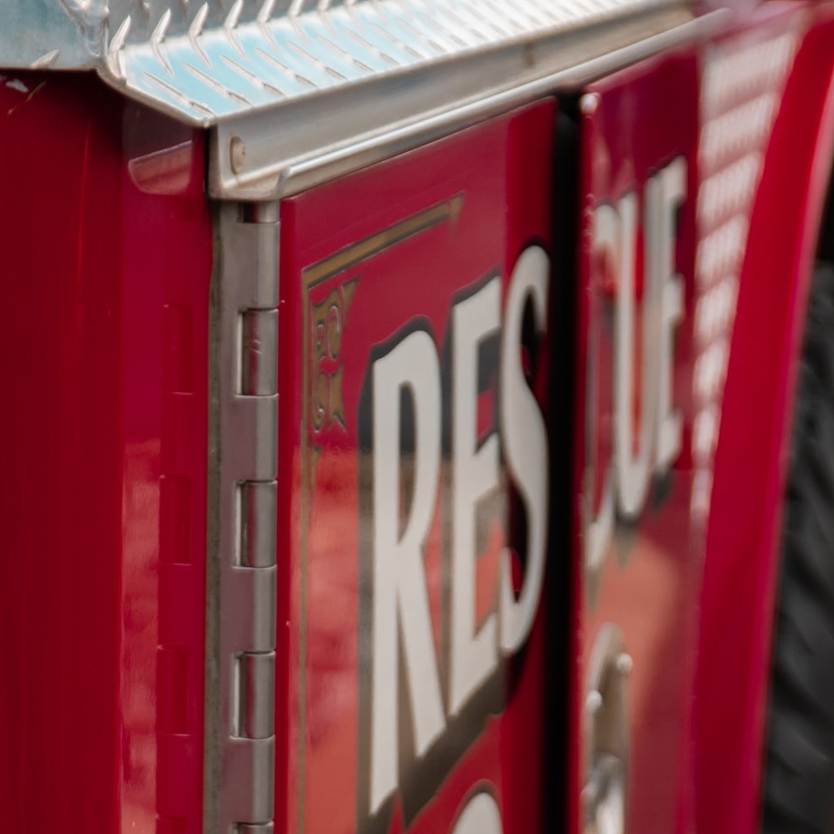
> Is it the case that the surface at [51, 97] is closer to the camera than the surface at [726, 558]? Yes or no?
Yes.
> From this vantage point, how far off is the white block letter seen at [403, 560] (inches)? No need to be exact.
49 inches.
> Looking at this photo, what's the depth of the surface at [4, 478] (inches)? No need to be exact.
42 inches.
